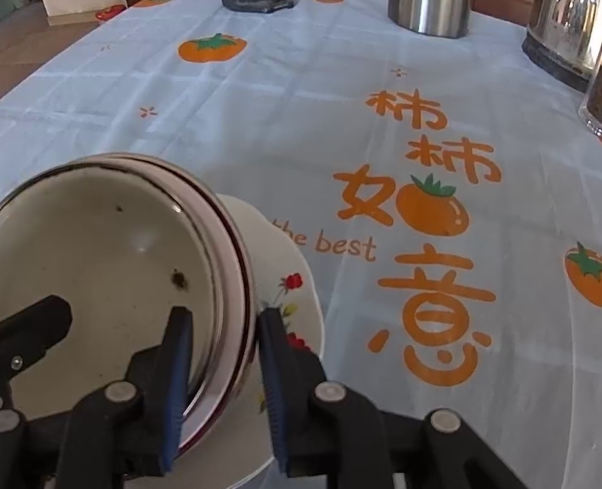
**How far does the camera sit from point <382, 336>?**
Roughly 20.8cm

**Estimate how far from the lens point <123, 383> is.**
Roughly 7.5cm

**please estimate depth for point <27, 140>**
Roughly 32.2cm

**Checking: how far is point <131, 418> from my camera right now?**
Roughly 6.8cm

**Could you estimate how far point <330, 243> is from the camera?**
Roughly 24.7cm

**Check if point <446, 80> is closer to camera than point <280, 288>.**
No

